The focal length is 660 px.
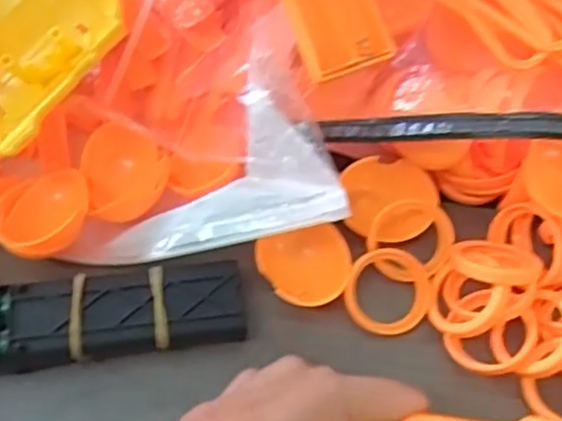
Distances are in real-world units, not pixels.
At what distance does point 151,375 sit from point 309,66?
141 millimetres

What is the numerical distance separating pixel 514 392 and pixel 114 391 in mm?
161

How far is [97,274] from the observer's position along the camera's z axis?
27.2 centimetres

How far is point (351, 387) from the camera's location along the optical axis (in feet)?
0.689

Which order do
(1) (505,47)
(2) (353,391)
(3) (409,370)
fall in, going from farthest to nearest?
(3) (409,370)
(1) (505,47)
(2) (353,391)

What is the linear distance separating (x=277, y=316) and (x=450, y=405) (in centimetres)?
8.0

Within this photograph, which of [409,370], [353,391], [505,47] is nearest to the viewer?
[353,391]

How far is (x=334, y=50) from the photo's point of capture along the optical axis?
0.865 ft

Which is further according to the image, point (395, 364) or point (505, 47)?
point (395, 364)

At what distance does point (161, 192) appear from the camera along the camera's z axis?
11.48 inches

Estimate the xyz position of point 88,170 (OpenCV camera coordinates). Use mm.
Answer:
(-86, -18, 294)

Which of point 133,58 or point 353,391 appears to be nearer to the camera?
point 353,391

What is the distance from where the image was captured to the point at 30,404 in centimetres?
26.6

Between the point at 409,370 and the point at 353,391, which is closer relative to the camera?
the point at 353,391

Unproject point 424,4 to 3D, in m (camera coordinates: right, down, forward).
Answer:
(0.056, -0.081, 0.262)

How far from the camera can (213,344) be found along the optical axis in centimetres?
27.8

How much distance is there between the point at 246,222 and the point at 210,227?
15mm

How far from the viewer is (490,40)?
0.248 metres

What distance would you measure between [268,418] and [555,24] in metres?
0.173

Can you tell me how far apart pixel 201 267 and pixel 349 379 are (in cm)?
8.8

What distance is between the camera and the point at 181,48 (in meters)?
0.313

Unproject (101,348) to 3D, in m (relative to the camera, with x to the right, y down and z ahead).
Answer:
(-0.071, 0.055, 0.261)

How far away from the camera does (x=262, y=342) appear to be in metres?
0.281
